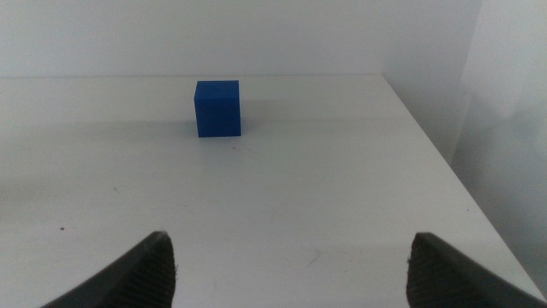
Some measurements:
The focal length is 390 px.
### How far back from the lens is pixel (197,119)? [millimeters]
Roughly 455 mm

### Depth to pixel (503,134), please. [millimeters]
Roughly 585 mm

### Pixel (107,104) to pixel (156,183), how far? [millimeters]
Roughly 216 mm

